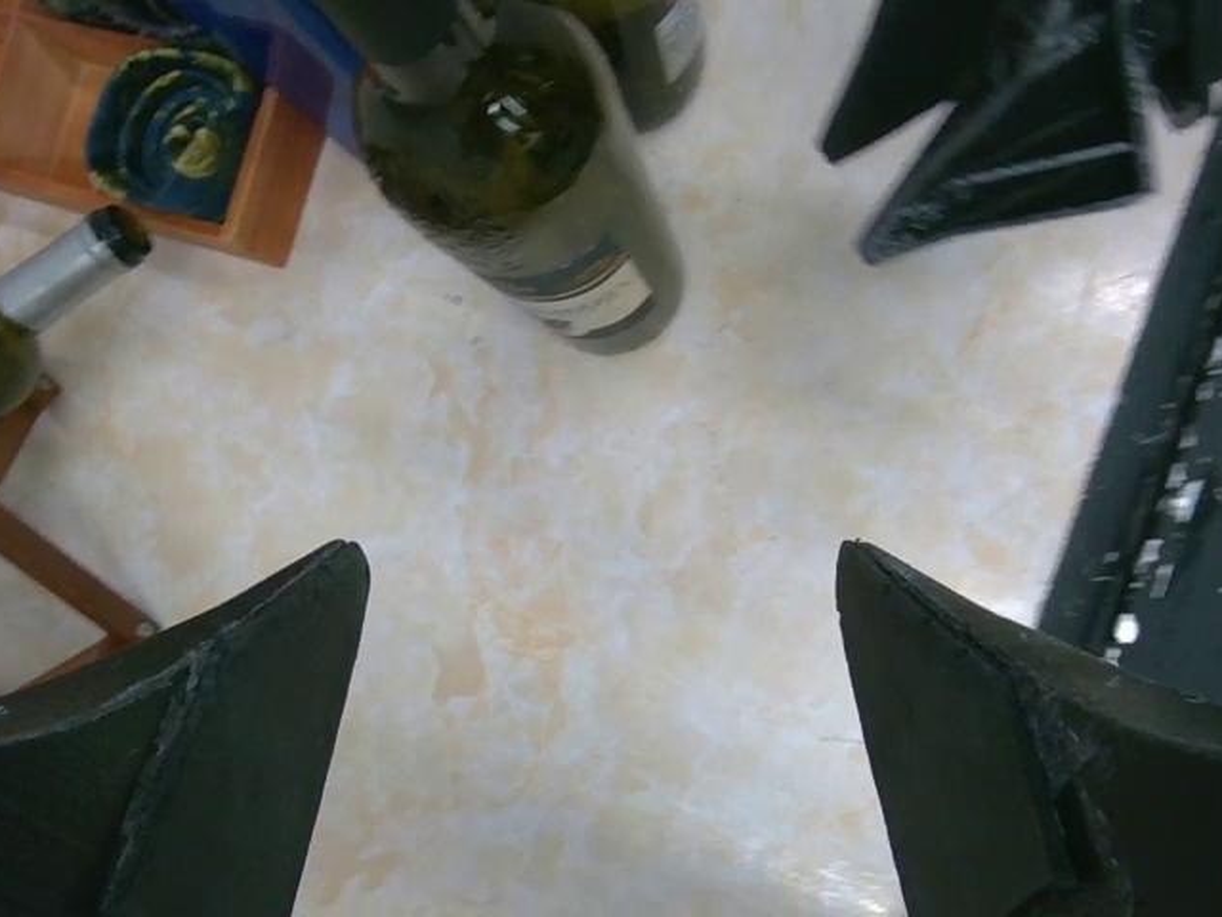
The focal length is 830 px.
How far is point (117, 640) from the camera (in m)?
0.429
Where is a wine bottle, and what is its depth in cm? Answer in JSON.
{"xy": [497, 138], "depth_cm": 21.0}
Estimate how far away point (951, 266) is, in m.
0.377
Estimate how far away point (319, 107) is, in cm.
36.2
